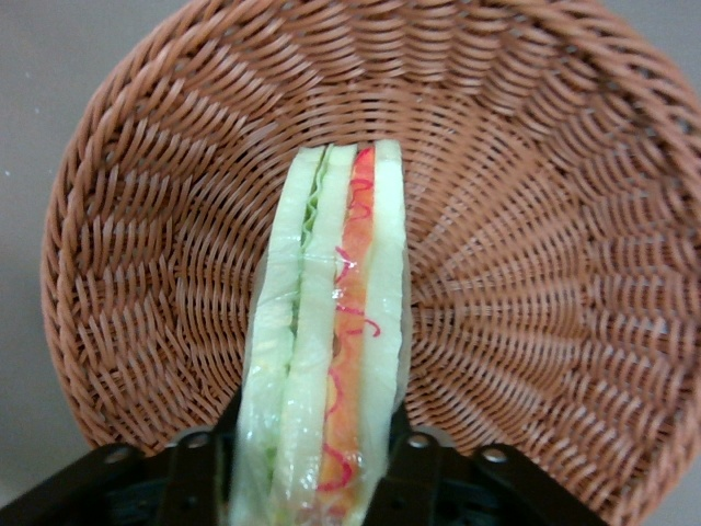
Which is farther away in this picture, the surface at (336, 233) or the sandwich at (329, 362)?
Answer: The surface at (336, 233)
How far is the basket at (526, 219) from me, looking through this camera? A rough figure will do.
Answer: 20 centimeters
Need depth of the surface at (198, 39) from the camera. A rough figure will do.
Answer: 16 centimeters
